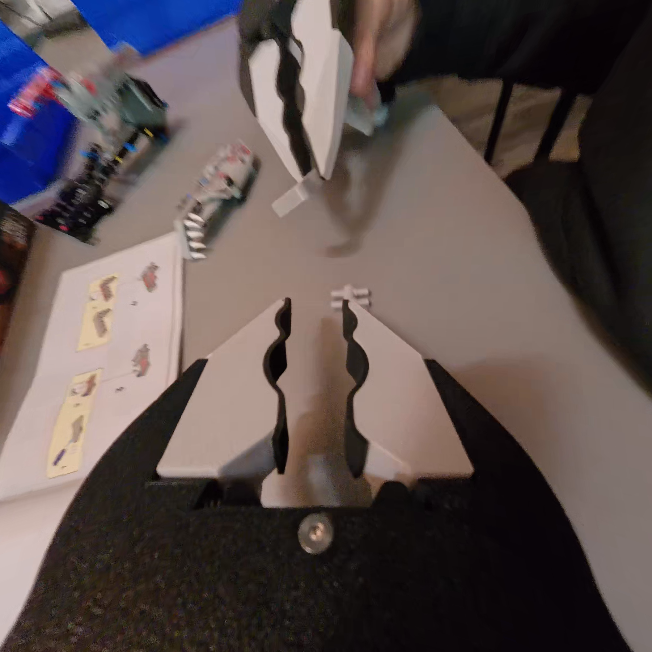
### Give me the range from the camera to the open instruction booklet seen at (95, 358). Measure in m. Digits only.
0.215

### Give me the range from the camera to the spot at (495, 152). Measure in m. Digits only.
1.179

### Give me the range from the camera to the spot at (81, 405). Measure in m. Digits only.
0.196

